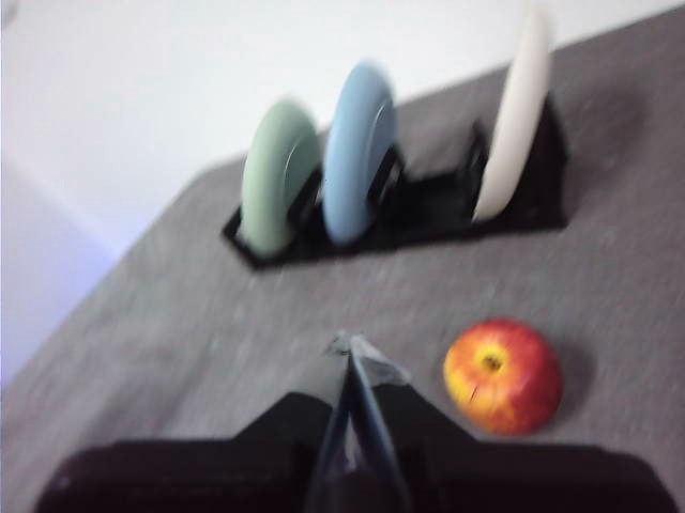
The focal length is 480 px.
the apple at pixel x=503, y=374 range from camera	29 centimeters
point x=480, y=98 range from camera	70 centimeters
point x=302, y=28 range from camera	80 centimeters
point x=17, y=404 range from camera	72 centimeters
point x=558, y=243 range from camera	43 centimeters
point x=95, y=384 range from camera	65 centimeters
